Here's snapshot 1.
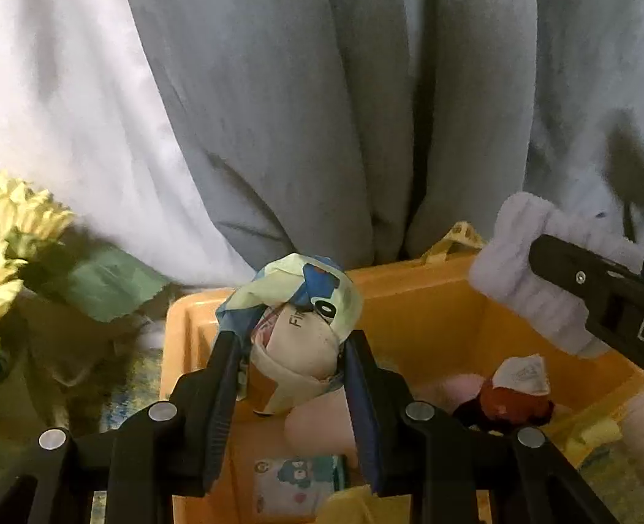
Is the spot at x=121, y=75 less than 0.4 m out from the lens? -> Yes.
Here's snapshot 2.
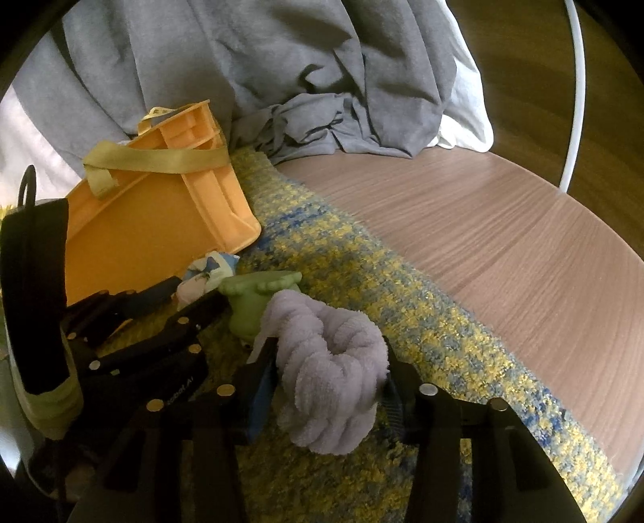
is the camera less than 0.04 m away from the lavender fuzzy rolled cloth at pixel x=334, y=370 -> No.
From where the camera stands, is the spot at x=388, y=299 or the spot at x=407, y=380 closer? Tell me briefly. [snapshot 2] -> The spot at x=407, y=380 is closest.
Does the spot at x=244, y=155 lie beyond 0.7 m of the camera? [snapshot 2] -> No.
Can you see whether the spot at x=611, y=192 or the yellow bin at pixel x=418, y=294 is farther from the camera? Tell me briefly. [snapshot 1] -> The spot at x=611, y=192, by depth.
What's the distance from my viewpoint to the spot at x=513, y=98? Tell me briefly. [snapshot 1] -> About 0.269 m.
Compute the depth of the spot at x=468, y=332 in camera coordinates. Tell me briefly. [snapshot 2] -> It's roughly 0.133 m from the lens.
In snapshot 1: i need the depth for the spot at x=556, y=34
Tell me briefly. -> Somewhere near 0.274 m.
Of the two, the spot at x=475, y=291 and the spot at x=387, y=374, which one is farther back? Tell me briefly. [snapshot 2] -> I think the spot at x=475, y=291.
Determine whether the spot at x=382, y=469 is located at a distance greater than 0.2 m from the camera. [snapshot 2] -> No.
